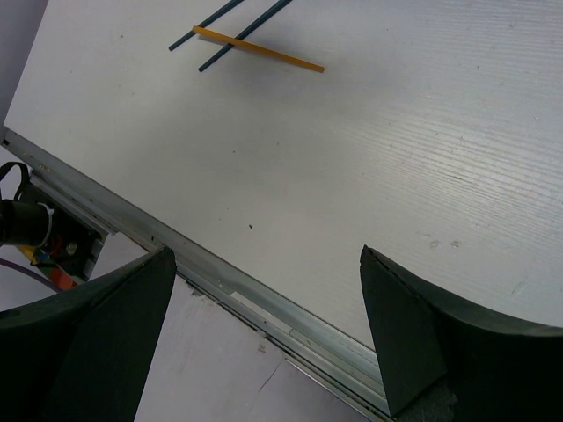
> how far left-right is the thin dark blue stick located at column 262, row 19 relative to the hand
1.7 cm to the left.
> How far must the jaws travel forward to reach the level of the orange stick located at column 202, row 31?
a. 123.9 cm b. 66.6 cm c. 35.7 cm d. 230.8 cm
c
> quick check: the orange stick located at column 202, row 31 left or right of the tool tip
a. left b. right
a
